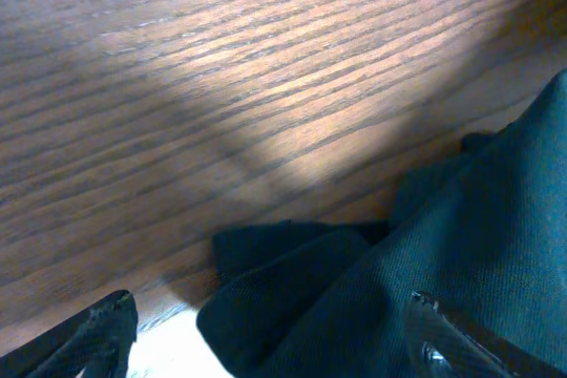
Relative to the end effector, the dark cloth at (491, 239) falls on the right.
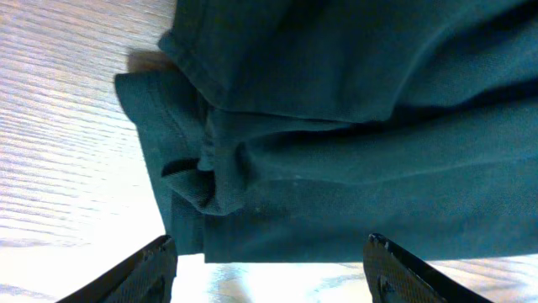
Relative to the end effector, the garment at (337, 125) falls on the right.
